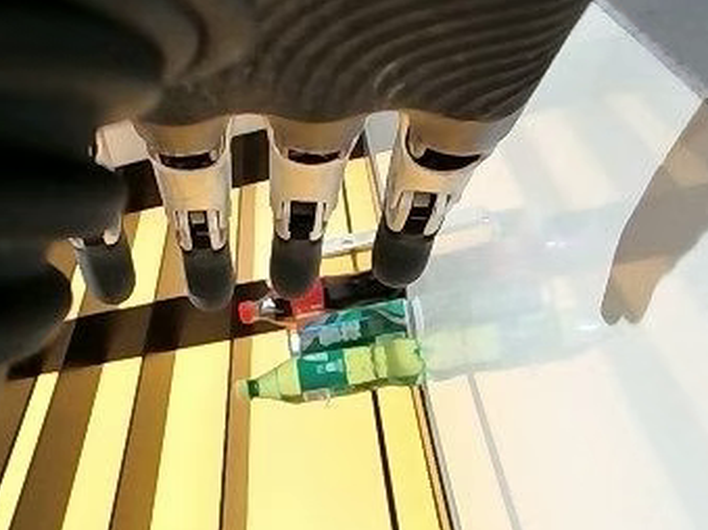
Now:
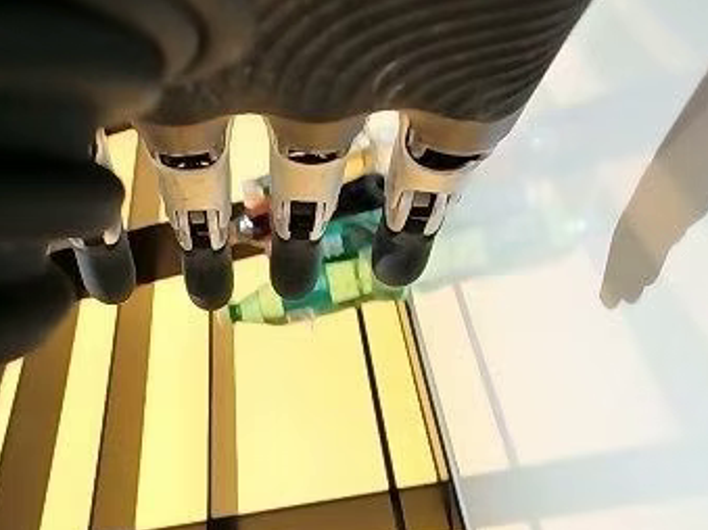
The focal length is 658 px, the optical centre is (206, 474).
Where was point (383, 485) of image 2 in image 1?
out of view
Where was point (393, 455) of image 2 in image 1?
out of view
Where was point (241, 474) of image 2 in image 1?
out of view
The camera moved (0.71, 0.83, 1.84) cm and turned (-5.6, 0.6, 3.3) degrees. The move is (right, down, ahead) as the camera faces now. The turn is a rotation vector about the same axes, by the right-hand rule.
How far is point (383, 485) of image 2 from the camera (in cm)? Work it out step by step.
Match in image 1: out of view, so can't triangulate
Estimated depth: about 84.3 cm
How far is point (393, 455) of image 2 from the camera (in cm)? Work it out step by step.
Match in image 1: out of view, so can't triangulate
Estimated depth: about 86.2 cm
